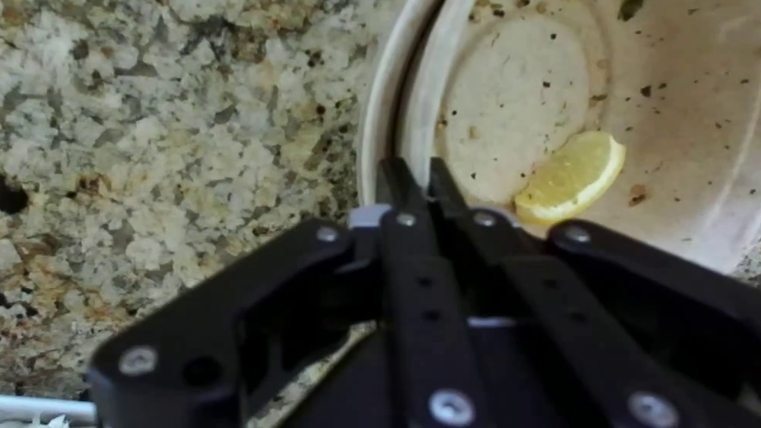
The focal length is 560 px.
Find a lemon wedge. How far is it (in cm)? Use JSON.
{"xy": [571, 178], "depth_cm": 25.5}
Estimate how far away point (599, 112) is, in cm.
26.7
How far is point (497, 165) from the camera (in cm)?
26.2
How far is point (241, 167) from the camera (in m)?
0.27
